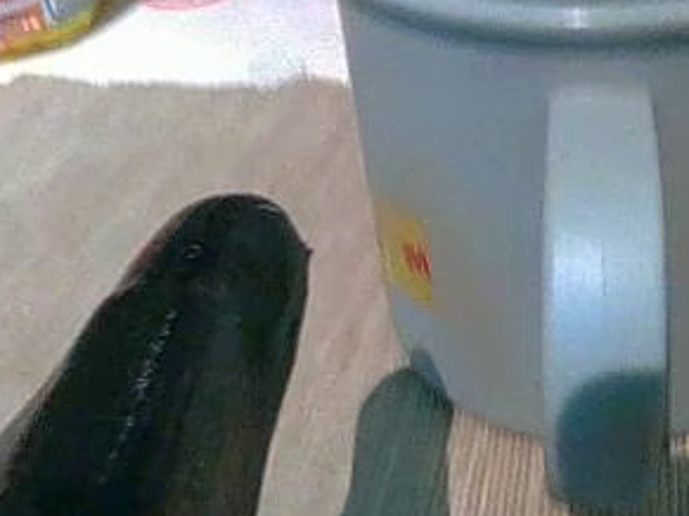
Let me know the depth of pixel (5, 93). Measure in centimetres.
I'd say 28.7 cm.
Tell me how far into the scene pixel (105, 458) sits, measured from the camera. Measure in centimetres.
Roughly 6.4 cm.
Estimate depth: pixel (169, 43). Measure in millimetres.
It's roughly 300 mm from the lens.
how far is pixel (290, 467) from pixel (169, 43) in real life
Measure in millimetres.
My estimate is 177 mm.
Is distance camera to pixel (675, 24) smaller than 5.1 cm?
no
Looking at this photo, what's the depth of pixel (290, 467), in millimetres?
About 161 mm from the camera.
